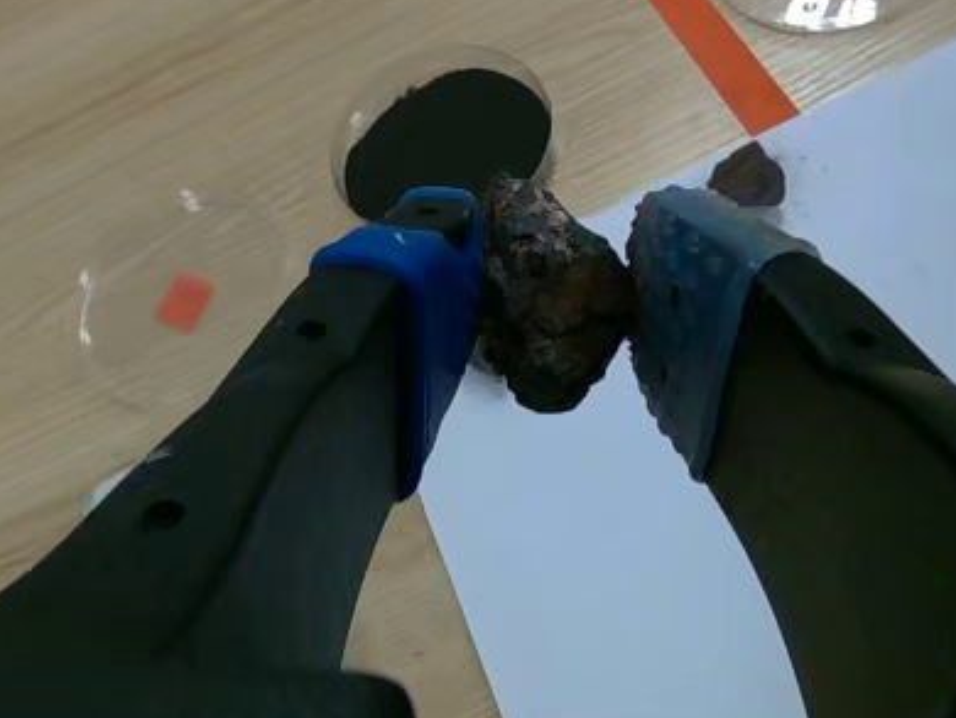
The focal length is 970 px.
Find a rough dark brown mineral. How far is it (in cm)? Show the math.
Pixel: (550, 287)
Edges: (486, 291), (633, 298)
Size in the image = √((633 - 486)² + (298 - 291)²) = 147 px
Physical size ≈ 2.2 cm
Distance = focal length × physical size / size in the image = 970 × 2.2 / 147 = 14.5 cm
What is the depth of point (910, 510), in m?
0.085
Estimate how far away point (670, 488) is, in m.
0.292
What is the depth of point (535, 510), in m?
0.298
